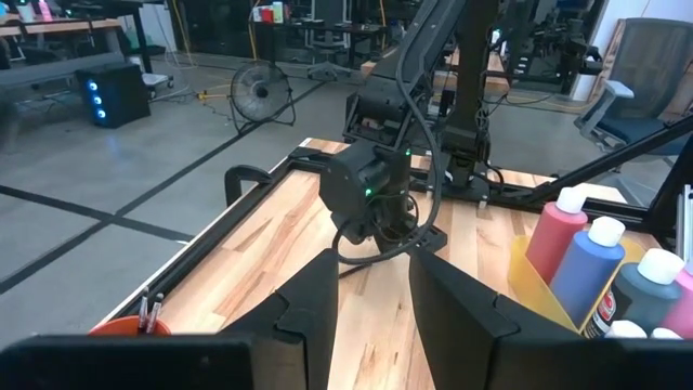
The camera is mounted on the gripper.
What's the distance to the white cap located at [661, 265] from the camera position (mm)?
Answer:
324 mm
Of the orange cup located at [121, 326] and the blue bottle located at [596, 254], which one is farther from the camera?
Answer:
the blue bottle
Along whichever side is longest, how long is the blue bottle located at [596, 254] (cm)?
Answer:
11.2 cm
